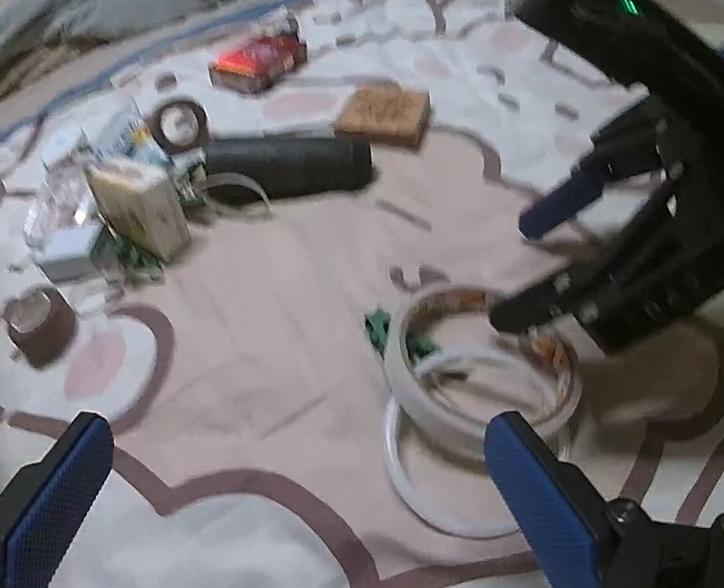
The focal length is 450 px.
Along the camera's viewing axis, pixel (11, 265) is 27.1 centimeters out.
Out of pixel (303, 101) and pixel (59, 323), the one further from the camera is pixel (303, 101).
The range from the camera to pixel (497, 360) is 20.1 centimeters.
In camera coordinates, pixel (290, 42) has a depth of 39.5 centimeters.
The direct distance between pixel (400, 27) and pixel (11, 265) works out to 46.9 centimeters.
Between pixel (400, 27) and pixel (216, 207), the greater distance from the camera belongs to pixel (400, 27).
